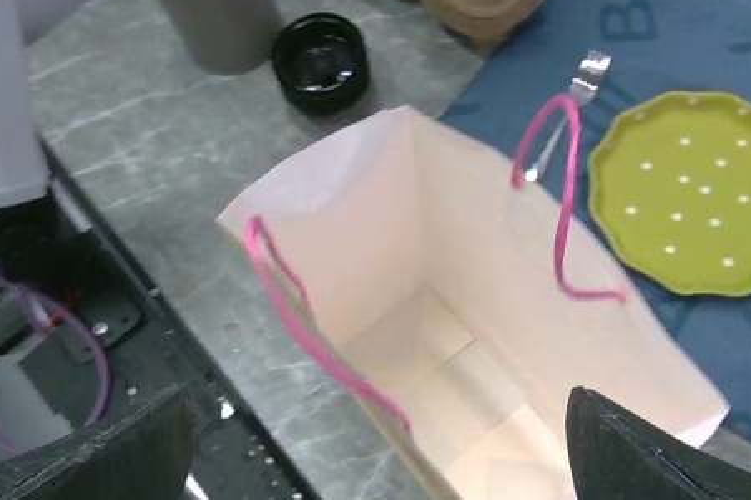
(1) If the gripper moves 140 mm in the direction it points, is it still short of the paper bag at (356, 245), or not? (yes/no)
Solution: yes
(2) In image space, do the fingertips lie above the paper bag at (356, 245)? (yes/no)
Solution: no
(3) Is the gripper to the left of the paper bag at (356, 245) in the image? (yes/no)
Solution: no
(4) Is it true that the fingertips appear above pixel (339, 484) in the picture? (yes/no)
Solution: yes
